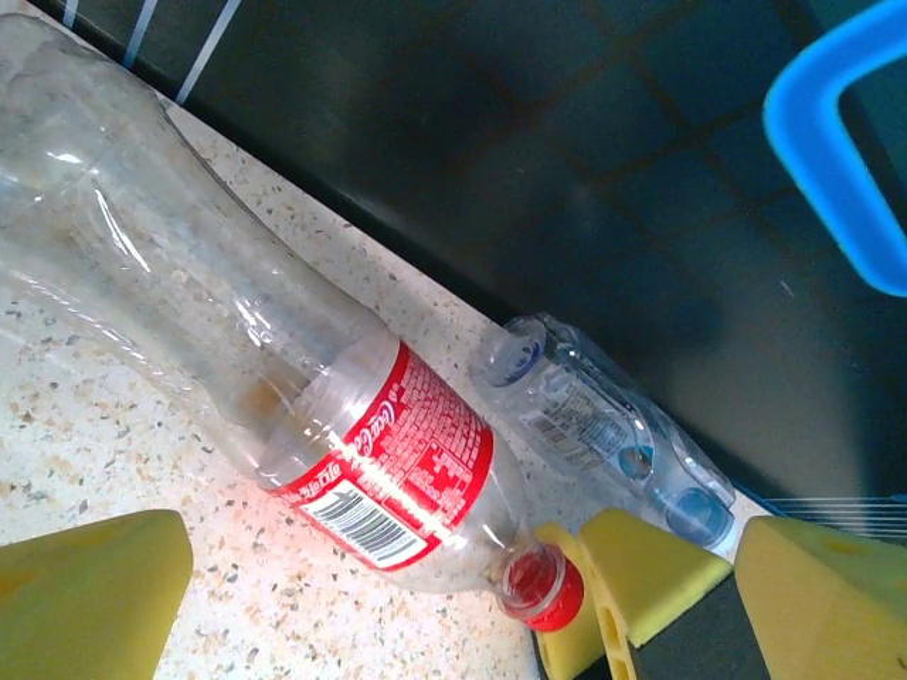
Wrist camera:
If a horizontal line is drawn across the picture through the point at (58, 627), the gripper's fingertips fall above it.
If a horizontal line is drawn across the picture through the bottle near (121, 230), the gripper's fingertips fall below it.
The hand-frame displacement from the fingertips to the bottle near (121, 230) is 8.8 cm to the left, 3.4 cm up and 6.8 cm forward.
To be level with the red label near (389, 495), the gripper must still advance 4.8 cm.
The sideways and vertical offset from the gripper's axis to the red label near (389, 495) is 2.0 cm to the left and 3.5 cm down.
